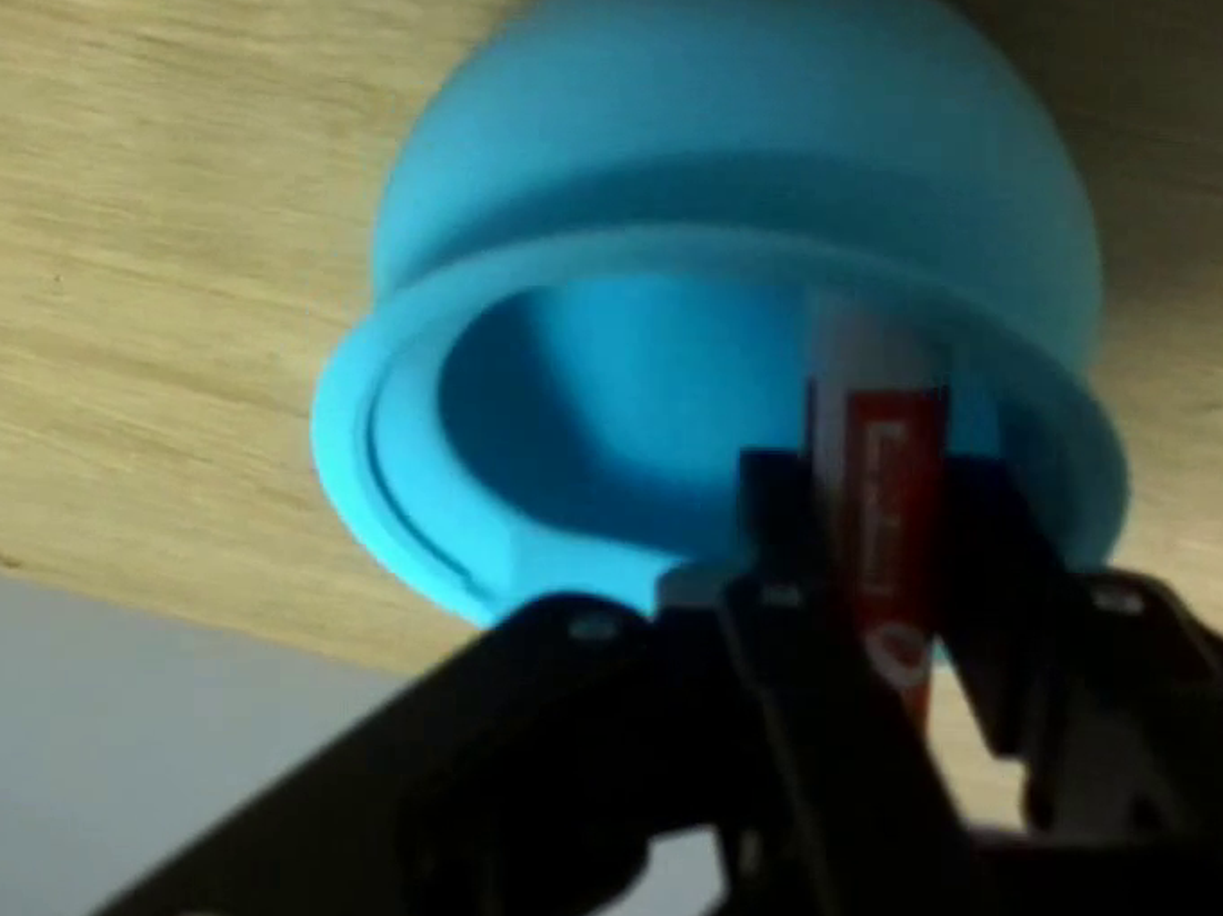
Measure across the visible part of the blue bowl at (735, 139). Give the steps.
True span ≈ 8.5 cm
Edges: (376, 301), (1093, 231)
Span in the image = √((1093 - 376)² + (301 - 231)²) = 720 px
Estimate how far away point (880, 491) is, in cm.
15.4
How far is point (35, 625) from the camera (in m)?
0.765
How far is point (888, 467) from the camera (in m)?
0.153
